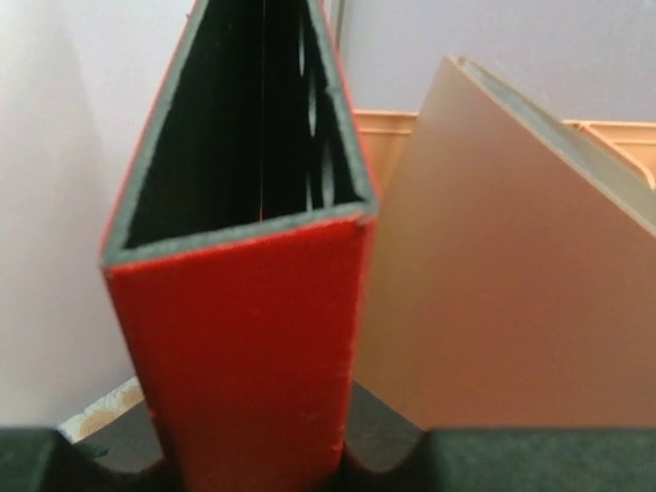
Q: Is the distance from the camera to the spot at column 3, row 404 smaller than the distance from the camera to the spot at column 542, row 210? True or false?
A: False
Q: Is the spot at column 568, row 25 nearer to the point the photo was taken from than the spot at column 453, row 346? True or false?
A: False
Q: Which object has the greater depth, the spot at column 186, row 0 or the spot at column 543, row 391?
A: The spot at column 186, row 0
